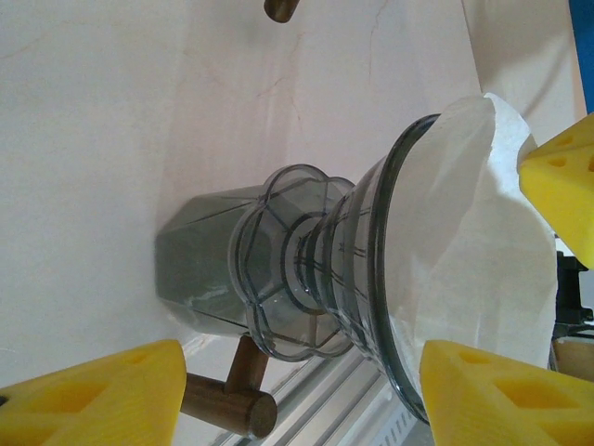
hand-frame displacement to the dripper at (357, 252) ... 1.6 cm right, 1.9 cm up, 2.2 cm forward.
